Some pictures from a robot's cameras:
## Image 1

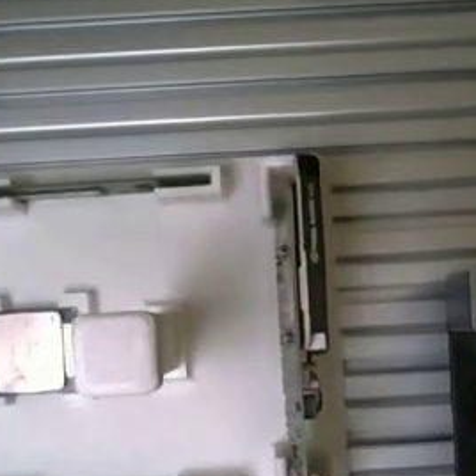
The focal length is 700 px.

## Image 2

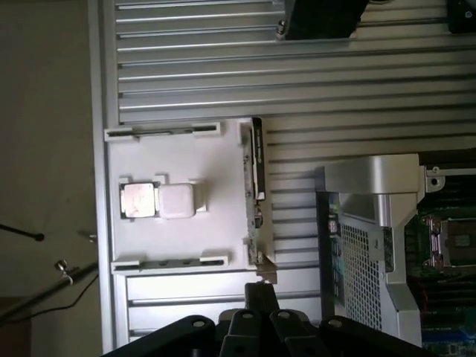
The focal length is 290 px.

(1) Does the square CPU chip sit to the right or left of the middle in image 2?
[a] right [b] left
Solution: [b]
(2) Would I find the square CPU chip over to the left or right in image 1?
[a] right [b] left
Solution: [b]
